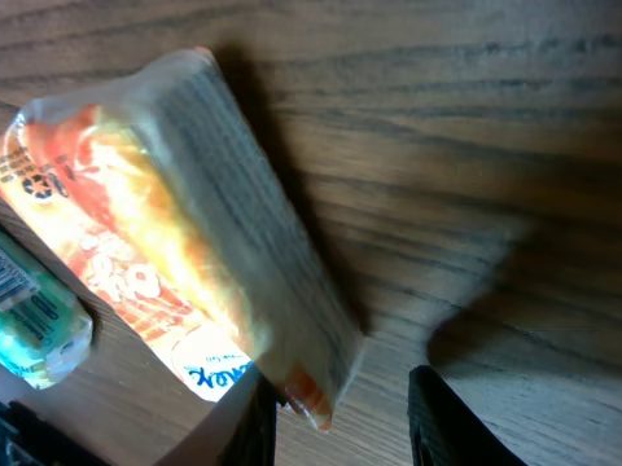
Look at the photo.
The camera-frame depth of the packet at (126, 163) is 2.4 inches.
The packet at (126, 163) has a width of 3.0 inches.
